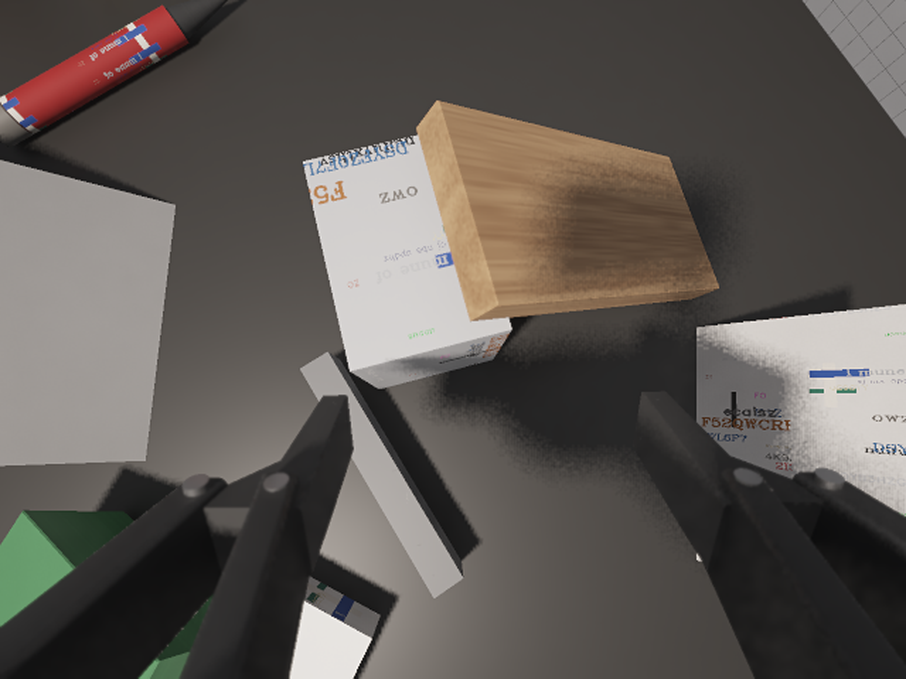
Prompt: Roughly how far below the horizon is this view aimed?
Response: ~79°.

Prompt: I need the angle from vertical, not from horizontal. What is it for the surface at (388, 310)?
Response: ~90°.

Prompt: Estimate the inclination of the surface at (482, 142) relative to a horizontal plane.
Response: ~34°.

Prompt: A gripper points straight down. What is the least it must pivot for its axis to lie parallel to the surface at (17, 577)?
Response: ~69°.

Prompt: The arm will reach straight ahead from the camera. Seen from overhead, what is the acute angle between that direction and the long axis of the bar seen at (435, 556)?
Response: ~36°.

